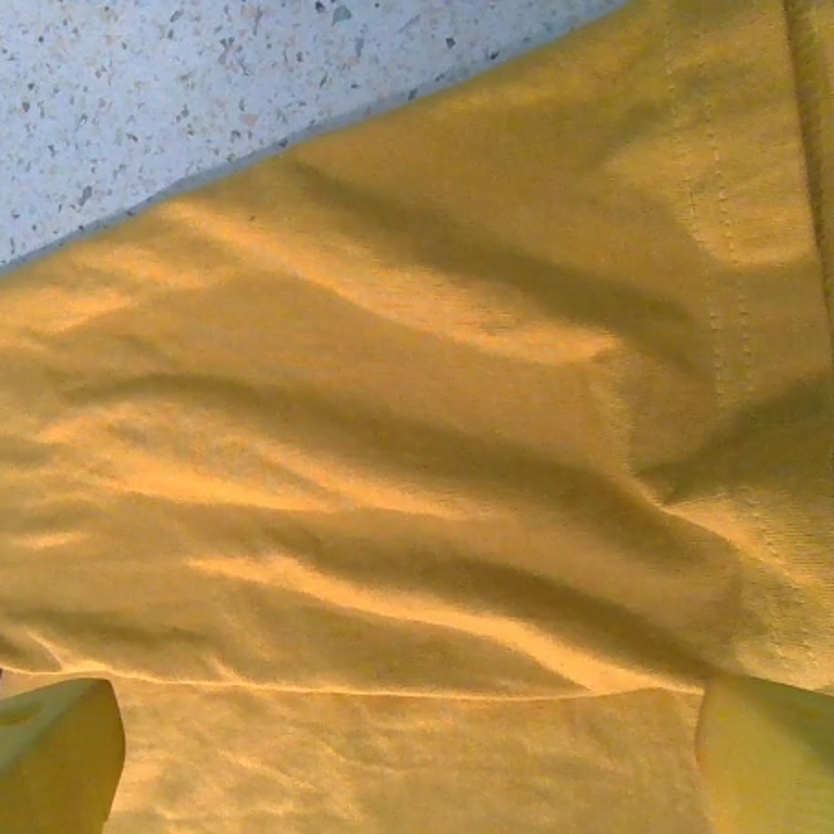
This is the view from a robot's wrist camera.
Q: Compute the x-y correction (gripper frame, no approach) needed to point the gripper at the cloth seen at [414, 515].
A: Right by 0.3 cm; down by 3.0 cm
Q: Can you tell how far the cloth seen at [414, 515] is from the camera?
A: 19.5 cm
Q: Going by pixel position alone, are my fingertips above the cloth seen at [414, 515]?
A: No
